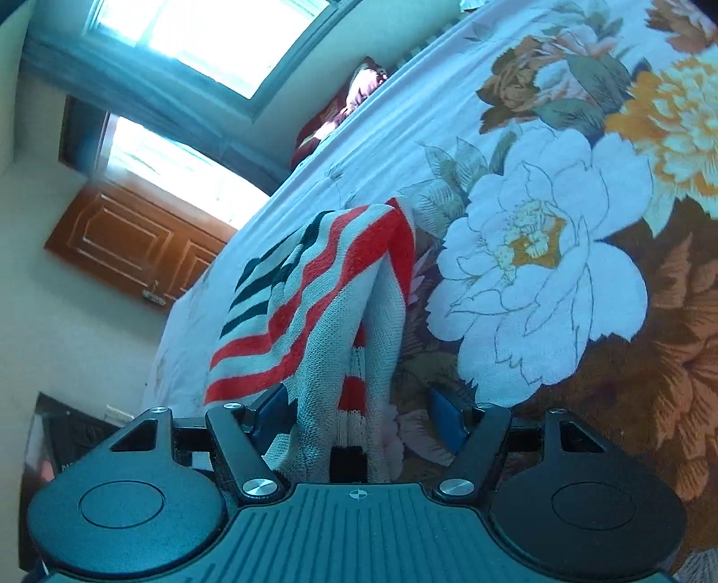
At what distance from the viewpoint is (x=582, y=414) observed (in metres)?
0.094

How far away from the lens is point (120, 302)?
2025 mm

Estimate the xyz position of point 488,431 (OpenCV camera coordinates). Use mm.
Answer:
(33, 31, 78)

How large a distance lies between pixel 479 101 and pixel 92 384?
250.5 cm

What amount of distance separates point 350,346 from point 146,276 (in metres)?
2.563

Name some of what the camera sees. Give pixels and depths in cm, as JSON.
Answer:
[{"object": "wooden door", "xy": [130, 242], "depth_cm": 209.6}]

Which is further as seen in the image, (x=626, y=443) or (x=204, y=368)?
(x=204, y=368)

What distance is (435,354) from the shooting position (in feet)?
0.527

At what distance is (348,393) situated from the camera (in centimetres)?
13.6

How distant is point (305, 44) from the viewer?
4.407 feet

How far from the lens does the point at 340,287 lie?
155mm

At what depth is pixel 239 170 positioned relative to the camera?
186.8 centimetres

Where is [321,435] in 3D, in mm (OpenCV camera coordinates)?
(-15, 48, 123)

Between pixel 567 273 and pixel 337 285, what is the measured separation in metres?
0.104

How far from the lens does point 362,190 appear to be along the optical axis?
0.979ft

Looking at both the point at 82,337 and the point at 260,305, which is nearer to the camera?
the point at 260,305

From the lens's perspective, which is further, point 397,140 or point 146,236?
point 146,236

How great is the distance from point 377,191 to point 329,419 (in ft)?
0.689
